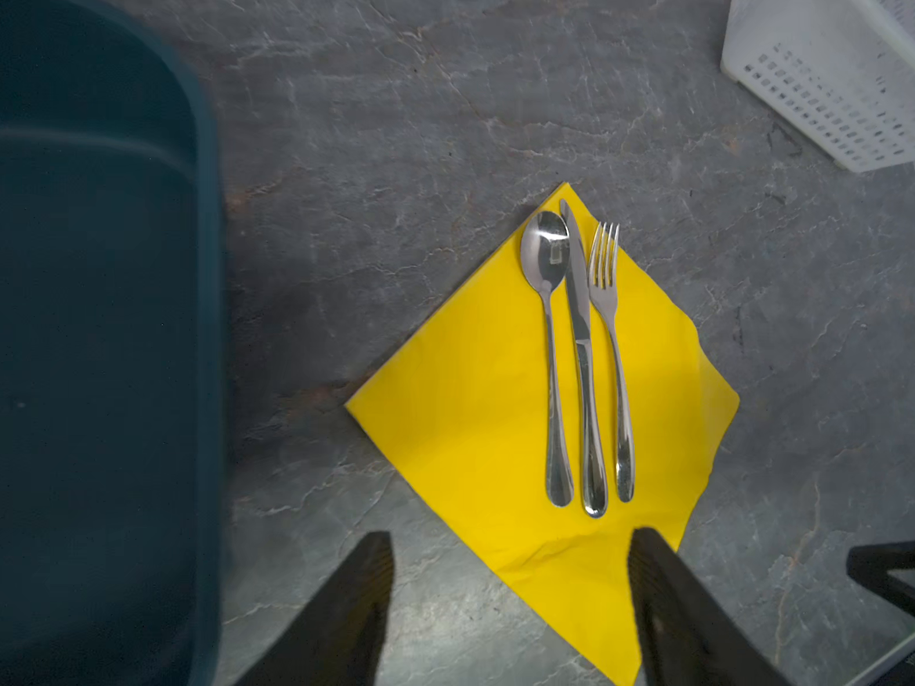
Input: If this photo were flipped top-to-bottom, on which side of centre would the white perforated basket at (892, 72) be: right or left?
a) left b) right
Output: b
Input: If the gripper moves left in the camera's view, relative to the knife at (594, 479) is it heading away from it or toward it?
a) away from it b) toward it
Output: a
